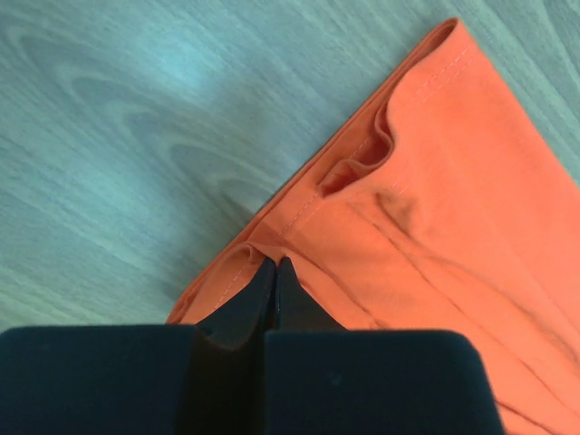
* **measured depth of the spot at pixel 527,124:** 7 inches
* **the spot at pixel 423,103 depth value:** 7 inches
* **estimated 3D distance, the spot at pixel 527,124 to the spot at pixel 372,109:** 3 inches
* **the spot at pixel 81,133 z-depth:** 6 inches
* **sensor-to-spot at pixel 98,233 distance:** 6 inches
